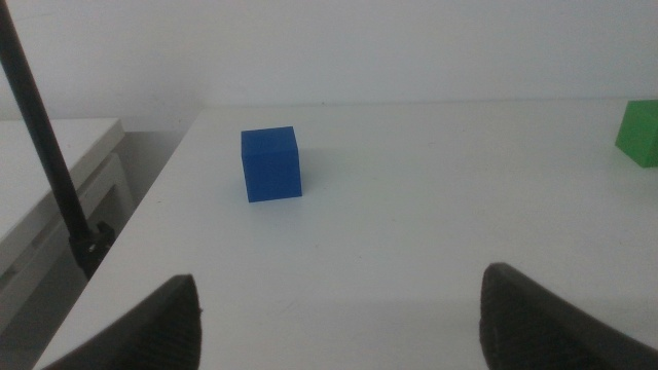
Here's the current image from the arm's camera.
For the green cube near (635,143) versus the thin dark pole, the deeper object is the green cube.
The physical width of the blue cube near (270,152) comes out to 5 cm.
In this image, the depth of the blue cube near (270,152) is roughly 42 cm.
